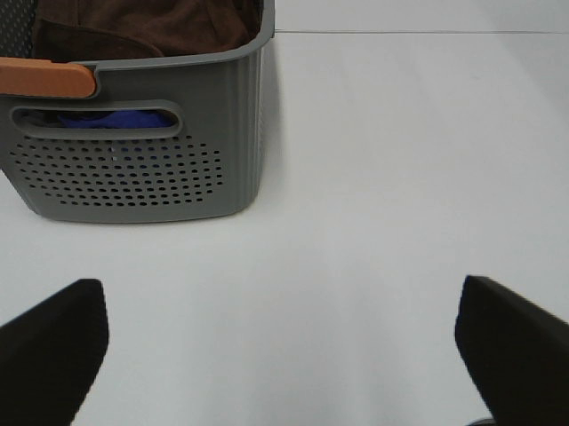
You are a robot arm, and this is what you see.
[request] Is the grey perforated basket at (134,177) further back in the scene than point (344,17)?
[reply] No
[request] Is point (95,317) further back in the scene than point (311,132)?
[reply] No
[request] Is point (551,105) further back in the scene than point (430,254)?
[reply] Yes
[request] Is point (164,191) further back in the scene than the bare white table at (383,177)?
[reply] No
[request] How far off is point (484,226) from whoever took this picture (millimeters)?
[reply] Maybe 456 mm.
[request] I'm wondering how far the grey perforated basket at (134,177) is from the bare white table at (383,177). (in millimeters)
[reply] approx 269 mm
